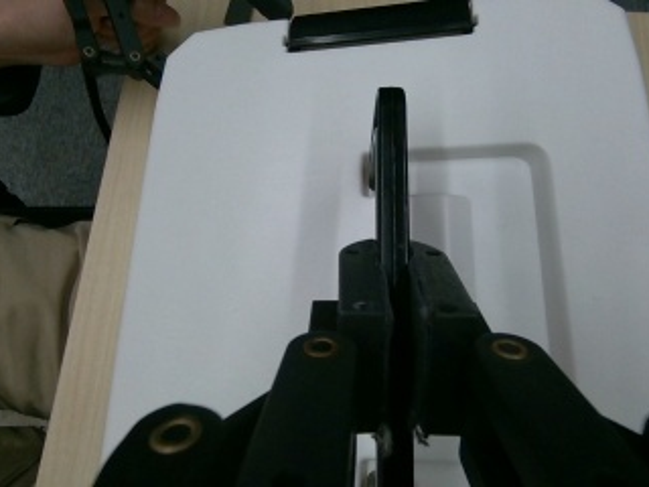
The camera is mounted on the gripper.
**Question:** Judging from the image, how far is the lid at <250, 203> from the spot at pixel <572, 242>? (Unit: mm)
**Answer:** About 109mm.

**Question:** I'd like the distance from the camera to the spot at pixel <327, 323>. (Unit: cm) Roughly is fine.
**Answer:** About 9cm.

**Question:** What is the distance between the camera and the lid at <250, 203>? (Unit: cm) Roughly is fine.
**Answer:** About 16cm.

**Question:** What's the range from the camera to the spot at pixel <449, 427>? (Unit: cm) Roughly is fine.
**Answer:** About 8cm.

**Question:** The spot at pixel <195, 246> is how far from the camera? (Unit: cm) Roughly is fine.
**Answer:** About 16cm.

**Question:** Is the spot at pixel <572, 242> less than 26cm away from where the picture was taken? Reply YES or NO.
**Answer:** YES.

